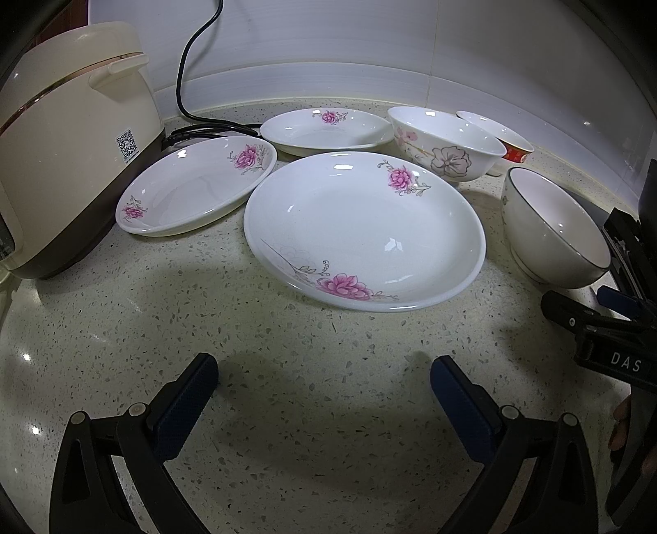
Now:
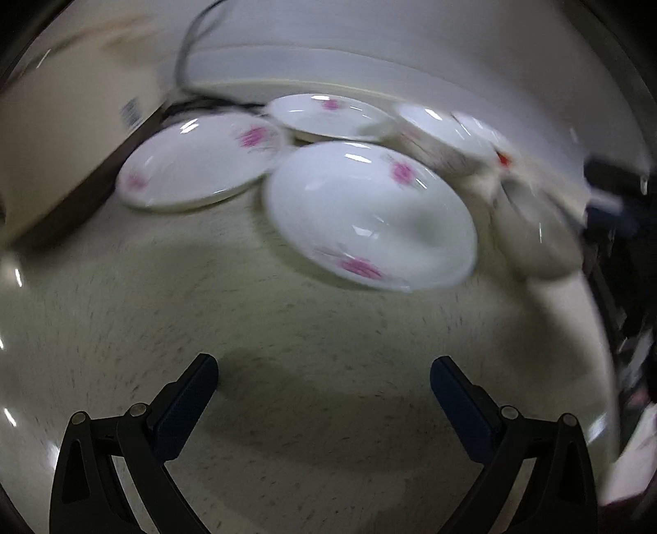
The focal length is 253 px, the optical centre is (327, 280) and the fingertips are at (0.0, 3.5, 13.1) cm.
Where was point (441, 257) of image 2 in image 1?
[444, 268]
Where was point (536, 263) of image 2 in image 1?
[557, 267]
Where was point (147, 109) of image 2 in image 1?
[145, 138]
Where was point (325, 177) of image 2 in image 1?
[309, 192]
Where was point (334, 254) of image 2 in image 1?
[318, 273]
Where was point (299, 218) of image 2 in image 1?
[281, 237]
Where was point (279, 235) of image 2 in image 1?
[257, 257]
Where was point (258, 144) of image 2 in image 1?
[250, 164]
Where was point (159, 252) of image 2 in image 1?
[151, 276]
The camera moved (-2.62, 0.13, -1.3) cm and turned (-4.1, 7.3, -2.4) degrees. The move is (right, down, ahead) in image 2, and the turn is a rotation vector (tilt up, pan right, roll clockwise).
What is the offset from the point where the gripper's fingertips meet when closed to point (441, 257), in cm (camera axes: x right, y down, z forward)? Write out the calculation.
Match in image 1: (444, 268)
Lens distortion: small
With the camera's turn undone = (444, 268) rotated by (4.1, -7.3, 2.4) degrees = (408, 255)
Disparity in x = 408 - 441 = -33 px
Pixels from centre = 408 - 327 = 81 px
Depth = (focal length * move right - pixels from centre * move ahead) / disparity = (253 * (-2.62) - 81 * (-1.3)) / (-33) = (-662.86 - (-105.3)) / (-33) = -557.56 / (-33) = 16.9 cm
Right of the camera ~ 8.3 cm
Down from the camera ~ -1.6 cm
From the fingertips = (right, down, depth) - fingertips = (8.3, -1.6, 16.9) - (0.0, 3.5, 13.1) = (8.3, -5.1, 3.8) cm
Between the fingers? no
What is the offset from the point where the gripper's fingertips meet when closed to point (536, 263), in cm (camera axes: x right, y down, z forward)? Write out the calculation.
Match in image 1: (557, 267)
Lens distortion: significant, but it mostly cancels in the depth
With the camera's turn undone = (557, 267) rotated by (4.1, -7.3, 2.4) degrees = (505, 259)
Disparity in x = 505 - 536 = -31 px
Pixels from centre = 505 - 327 = 178 px
Depth = (focal length * move right - pixels from centre * move ahead) / disparity = (253 * (-2.62) - 178 * (-1.3)) / (-31) = (-662.86 - (-231.4)) / (-31) = -431.46 / (-31) = 13.9 cm
Right of the camera ~ 15.5 cm
Down from the camera ~ -1.3 cm
From the fingertips = (right, down, depth) - fingertips = (15.5, -1.3, 13.9) - (0.0, 3.5, 13.1) = (15.5, -4.8, 0.8) cm
Between the fingers? no
